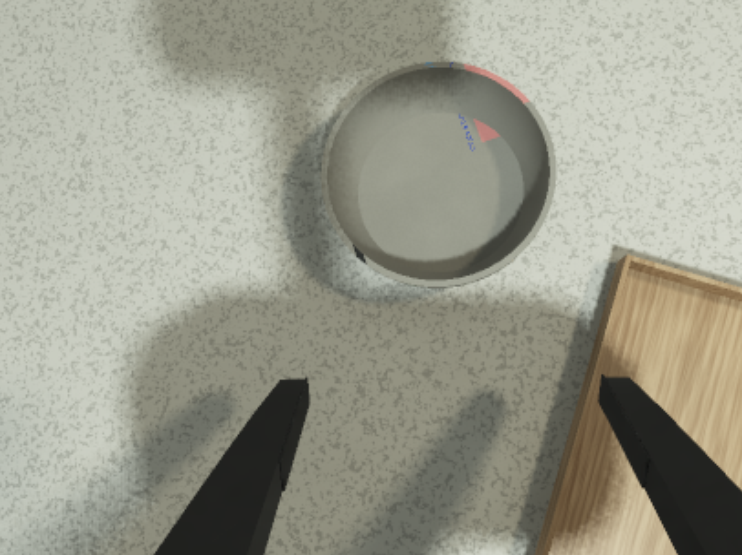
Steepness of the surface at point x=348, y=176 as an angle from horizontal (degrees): 66
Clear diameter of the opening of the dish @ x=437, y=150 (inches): 2.8
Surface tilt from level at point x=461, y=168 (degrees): 0
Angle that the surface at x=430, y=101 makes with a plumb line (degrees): 26
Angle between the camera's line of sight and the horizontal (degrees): 77
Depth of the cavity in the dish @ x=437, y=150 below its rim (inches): 0.8
